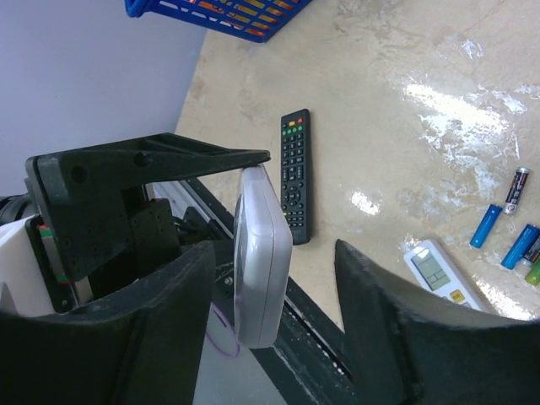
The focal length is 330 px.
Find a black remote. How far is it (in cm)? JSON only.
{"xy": [295, 128], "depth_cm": 45.6}
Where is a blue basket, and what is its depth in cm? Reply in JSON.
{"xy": [251, 20], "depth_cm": 46.5}
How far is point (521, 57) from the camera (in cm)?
29.4
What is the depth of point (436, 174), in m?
0.34
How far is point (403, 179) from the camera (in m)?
0.37
